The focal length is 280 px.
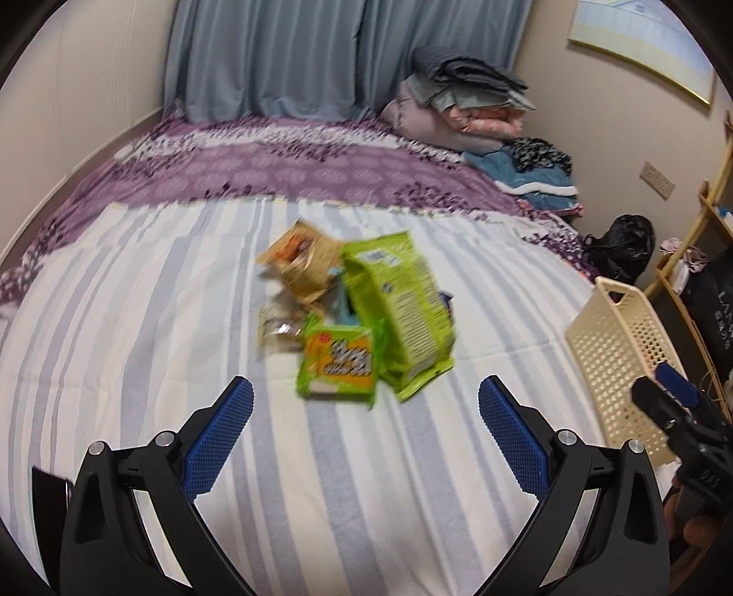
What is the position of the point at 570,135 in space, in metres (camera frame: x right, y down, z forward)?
(1.064, -0.850, 0.968)

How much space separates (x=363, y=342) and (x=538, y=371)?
24.0 centimetres

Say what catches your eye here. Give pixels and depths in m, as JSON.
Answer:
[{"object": "small green-and-orange packet", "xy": [339, 361], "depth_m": 0.235}, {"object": "tall green bag", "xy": [398, 312], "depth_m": 0.240}, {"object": "tan crinkly packet", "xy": [302, 261], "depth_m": 0.288}]

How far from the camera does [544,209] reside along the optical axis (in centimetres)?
102.1

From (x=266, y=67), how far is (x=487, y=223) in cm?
119.8

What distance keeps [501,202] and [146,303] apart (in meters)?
1.095

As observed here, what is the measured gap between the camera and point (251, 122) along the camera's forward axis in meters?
1.043

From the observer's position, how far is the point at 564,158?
101.2 cm

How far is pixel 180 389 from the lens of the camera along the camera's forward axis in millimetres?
214

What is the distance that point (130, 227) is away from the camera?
1.405ft

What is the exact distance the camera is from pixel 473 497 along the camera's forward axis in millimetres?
194

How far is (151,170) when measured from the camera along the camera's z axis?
0.632 meters

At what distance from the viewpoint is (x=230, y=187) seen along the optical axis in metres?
0.624

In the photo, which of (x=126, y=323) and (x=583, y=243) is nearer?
(x=126, y=323)

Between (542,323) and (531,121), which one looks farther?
(531,121)

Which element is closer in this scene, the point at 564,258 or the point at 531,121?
the point at 564,258

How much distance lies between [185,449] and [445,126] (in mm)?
1438

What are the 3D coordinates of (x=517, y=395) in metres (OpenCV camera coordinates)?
(0.177, 0.109, 0.276)
